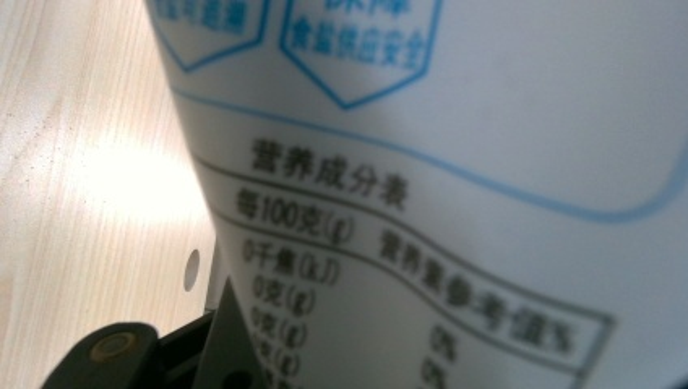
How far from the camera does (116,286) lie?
22.4 centimetres

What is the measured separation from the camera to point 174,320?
0.307 m

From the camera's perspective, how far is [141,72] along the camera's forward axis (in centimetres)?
21.8

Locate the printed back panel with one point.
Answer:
[453,177]
